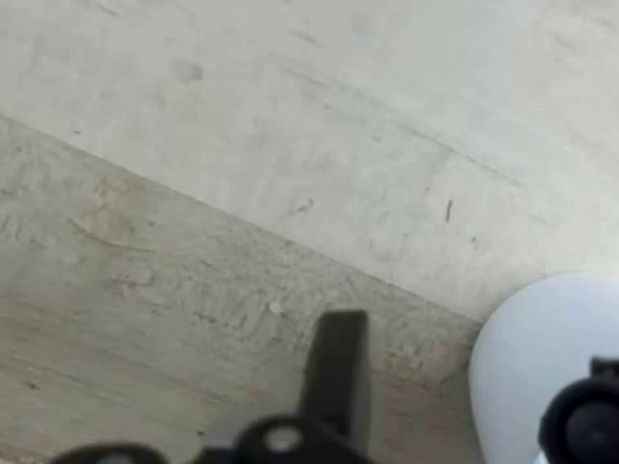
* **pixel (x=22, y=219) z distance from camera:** 270 mm.
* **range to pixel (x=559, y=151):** 265 mm.
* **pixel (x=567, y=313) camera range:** 250 mm.
